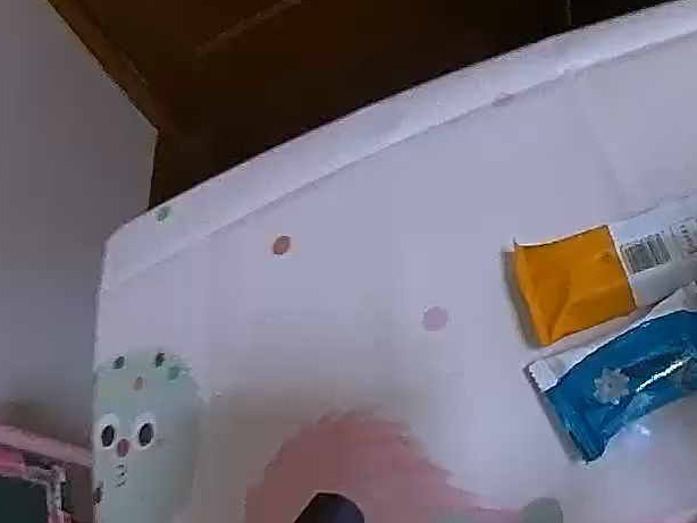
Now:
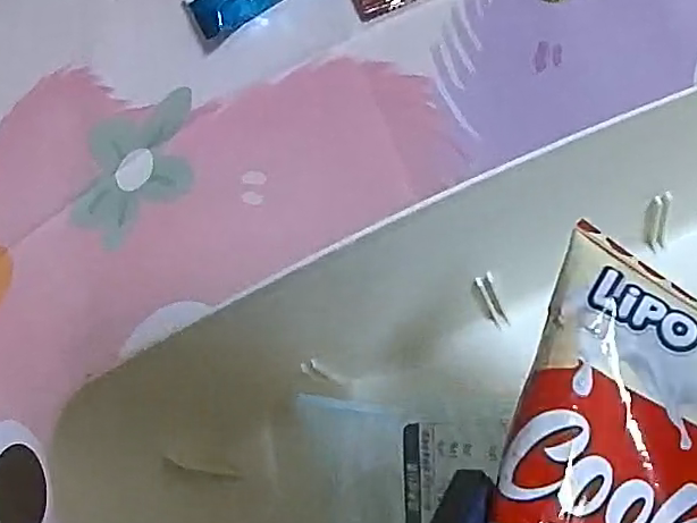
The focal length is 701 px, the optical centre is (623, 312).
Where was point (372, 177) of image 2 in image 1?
out of view
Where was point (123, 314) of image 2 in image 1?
out of view
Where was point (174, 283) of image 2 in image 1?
out of view
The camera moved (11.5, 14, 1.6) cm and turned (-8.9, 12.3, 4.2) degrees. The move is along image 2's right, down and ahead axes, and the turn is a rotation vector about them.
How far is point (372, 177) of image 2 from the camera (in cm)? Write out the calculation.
Match in image 1: out of view, so can't triangulate
Estimated depth: about 25.1 cm
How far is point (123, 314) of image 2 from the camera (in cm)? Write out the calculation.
Match in image 1: out of view, so can't triangulate
Estimated depth: about 23.1 cm
